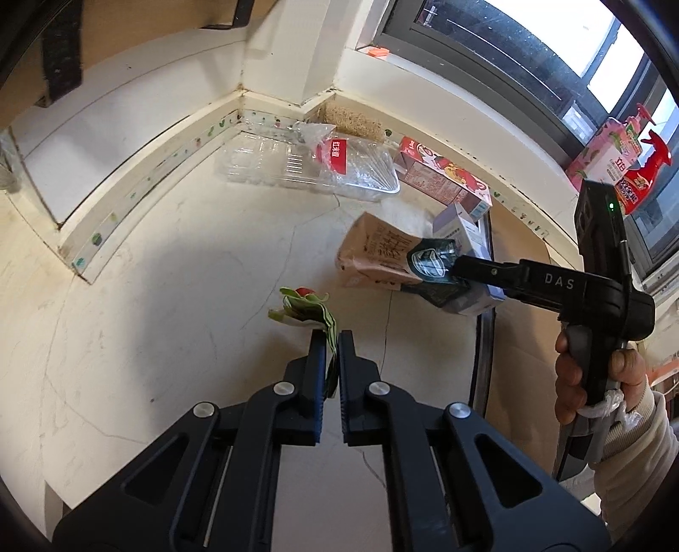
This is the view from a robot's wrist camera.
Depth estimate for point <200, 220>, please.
It's about 19 centimeters away.
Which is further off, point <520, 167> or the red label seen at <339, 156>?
Point <520, 167> sits farther back.
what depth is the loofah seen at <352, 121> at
28 centimeters or so.
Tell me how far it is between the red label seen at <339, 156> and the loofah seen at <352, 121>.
approx 7 centimeters
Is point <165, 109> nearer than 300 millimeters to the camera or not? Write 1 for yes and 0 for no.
1
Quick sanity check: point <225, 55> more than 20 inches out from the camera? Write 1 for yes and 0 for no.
0
